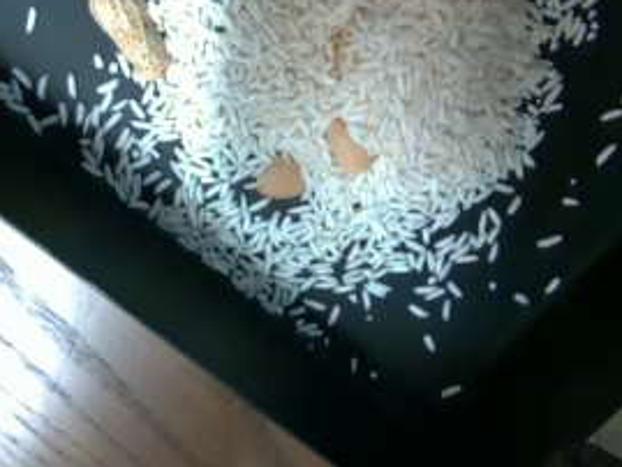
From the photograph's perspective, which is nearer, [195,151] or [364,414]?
[195,151]

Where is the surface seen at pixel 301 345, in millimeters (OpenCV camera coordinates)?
(-4, 33, 226)

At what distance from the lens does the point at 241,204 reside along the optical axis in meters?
0.212

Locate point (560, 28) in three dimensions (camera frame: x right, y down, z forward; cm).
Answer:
(6.5, -5.4, 20.6)

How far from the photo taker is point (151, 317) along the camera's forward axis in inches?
7.15

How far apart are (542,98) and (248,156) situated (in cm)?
8.1

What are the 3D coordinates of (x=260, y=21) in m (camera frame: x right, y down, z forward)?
(-0.014, -0.055, 0.195)

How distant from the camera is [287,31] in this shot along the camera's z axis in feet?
0.642

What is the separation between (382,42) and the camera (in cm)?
19.9

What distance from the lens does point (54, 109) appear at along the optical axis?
0.649ft

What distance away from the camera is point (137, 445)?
236 millimetres

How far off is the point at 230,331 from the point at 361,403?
0.166 ft

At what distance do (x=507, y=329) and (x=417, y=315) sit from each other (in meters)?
0.028

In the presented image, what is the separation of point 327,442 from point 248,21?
4.39 inches

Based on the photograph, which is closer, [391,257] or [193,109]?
[193,109]

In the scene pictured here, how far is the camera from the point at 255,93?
0.658ft

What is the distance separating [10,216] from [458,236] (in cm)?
12.4

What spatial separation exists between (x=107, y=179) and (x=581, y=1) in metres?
0.135

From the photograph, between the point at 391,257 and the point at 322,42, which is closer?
the point at 322,42

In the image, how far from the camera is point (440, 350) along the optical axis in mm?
233

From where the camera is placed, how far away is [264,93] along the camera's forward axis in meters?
0.201
